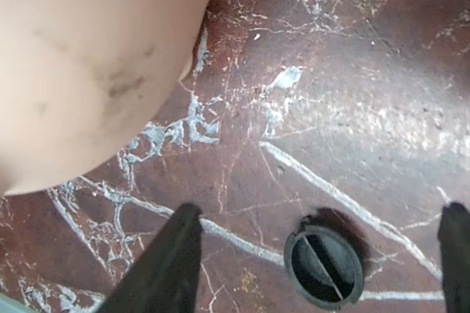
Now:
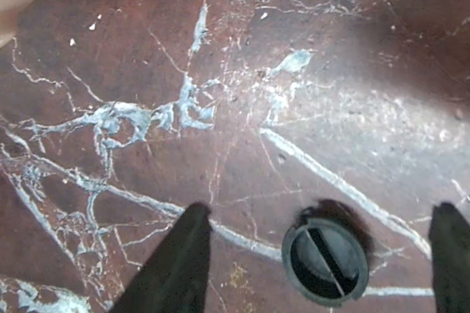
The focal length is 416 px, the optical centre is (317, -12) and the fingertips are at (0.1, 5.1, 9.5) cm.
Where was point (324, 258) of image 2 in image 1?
[323, 263]
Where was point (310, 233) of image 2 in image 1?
[308, 240]
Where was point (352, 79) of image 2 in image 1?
[339, 93]
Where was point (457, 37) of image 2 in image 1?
[432, 50]
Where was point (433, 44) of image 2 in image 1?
[410, 58]
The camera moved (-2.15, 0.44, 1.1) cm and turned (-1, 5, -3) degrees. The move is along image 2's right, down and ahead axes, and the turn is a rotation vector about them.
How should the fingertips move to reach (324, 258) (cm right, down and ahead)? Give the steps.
Match in image 1: (323, 263)
Lens distortion: small
Without the rotation = (323, 263) rotated by (1, -5, 3) degrees = (273, 253)
Disparity in x = 273 − 324 = -51 px
Pixels from centre = 273 − 317 = -44 px
Depth = (focal length × move right − pixels from centre × move ahead) ÷ disparity = (416 × (-2.15) − (-44) × 1.1) ÷ (-51) = (-894.4 − (-48.4)) ÷ (-51) = -846 ÷ (-51) = 16.6 cm
Right of the camera ≈ 0.3 cm
Down from the camera ≈ 10.1 cm
From the fingertips = (right, down, depth) − fingertips = (0.3, 10.1, 16.6) − (0.1, 5.1, 9.5) = (0.2, 5.0, 7.1) cm
Would closing now pinch that exact spot? no
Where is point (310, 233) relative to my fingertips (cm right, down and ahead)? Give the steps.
Match in image 1: (308, 240)
Lens distortion: small
Without the rotation = (308, 240) rotated by (1, -5, 3) degrees = (259, 230)
Disparity in x = 259 − 310 = -51 px
Pixels from centre = 259 − 317 = -58 px
Depth = (focal length × move right − pixels from centre × move ahead) ÷ disparity = (416 × (-2.15) − (-58) × 1.1) ÷ (-51) = (-894.4 − (-63.8)) ÷ (-51) = -830.6 ÷ (-51) = 16.3 cm
Right of the camera ≈ -0.3 cm
Down from the camera ≈ 9.0 cm
From the fingertips = (right, down, depth) − fingertips = (-0.3, 9.0, 16.3) − (0.1, 5.1, 9.5) = (-0.4, 3.9, 6.8) cm
Would closing now pinch that exact spot? no
